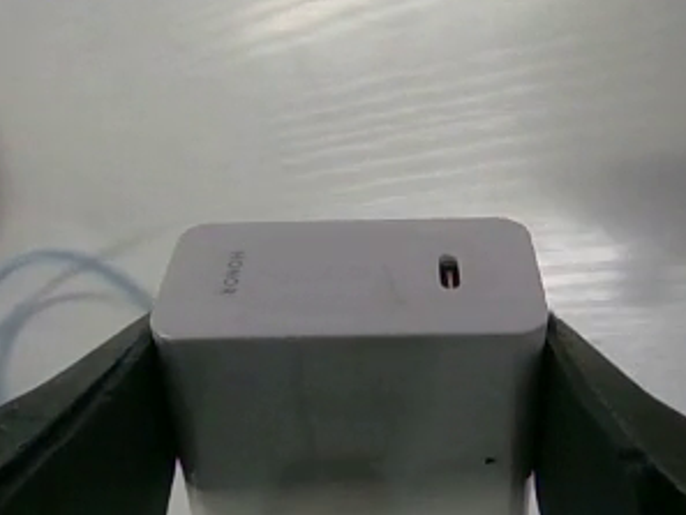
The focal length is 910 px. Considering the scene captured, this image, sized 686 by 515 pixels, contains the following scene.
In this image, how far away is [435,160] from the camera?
0.779 ft

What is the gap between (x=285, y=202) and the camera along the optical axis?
26.6 cm

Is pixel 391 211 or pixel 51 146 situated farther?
pixel 51 146

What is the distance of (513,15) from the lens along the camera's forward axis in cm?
21.5

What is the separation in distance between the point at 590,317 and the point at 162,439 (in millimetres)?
133

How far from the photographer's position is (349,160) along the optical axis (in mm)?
251

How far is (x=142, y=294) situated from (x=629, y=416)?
0.233 metres

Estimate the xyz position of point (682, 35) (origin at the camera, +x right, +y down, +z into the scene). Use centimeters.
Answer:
(7.6, -5.0, 19.7)

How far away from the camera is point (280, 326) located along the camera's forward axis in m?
0.121

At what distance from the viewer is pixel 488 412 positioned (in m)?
0.126

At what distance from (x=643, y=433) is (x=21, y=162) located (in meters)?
0.273

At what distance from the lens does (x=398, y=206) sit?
0.247 metres

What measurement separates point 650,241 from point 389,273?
0.360ft

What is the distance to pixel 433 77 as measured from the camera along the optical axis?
0.231m

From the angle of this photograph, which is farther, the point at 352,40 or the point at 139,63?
the point at 139,63

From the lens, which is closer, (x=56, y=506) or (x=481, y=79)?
(x=56, y=506)

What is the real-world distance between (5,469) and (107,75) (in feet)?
0.725

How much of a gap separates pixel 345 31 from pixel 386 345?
0.140 m

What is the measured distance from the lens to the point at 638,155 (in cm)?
21.0

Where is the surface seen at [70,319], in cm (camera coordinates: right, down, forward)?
(-9.7, 2.2, 33.0)

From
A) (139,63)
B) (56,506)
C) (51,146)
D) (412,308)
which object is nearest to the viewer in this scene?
(56,506)

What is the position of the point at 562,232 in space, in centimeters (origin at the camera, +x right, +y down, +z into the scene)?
(5.5, -0.6, 22.5)

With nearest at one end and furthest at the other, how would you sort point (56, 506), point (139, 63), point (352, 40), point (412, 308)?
1. point (56, 506)
2. point (412, 308)
3. point (352, 40)
4. point (139, 63)
